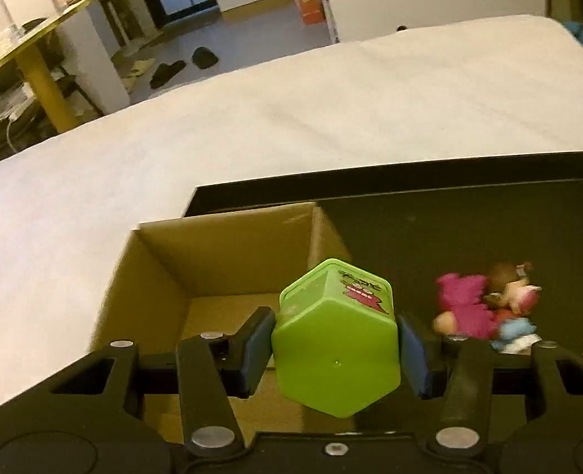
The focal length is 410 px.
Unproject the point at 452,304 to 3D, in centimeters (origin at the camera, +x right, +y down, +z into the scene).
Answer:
(10.9, 4.7, 26.7)

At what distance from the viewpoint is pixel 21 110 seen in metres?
1.313

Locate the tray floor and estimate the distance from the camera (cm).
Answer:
[464,229], 33.4 cm

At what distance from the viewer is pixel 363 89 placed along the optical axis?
547 mm

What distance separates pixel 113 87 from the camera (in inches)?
71.90

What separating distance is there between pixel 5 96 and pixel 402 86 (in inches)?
65.17

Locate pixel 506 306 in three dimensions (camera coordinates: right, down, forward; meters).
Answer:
(0.152, 0.051, 0.266)

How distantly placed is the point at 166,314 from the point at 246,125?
332mm

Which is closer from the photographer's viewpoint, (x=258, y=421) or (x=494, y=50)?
(x=258, y=421)

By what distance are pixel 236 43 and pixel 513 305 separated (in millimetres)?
2276

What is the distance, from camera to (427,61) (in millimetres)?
553

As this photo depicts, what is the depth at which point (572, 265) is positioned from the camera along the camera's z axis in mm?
276

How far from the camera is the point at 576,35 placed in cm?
51.3

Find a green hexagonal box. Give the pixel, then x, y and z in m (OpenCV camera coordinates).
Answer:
(336,345), at (0.013, 0.033, 0.121)

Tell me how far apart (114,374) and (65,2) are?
1.263m

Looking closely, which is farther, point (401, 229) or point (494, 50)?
point (494, 50)

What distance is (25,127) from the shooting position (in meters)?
1.297

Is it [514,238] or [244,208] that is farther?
[244,208]

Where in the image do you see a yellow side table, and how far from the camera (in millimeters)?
(29, 55), 927 millimeters

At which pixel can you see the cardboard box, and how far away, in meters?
[157,273], 0.325 meters

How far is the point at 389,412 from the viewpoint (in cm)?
26.1
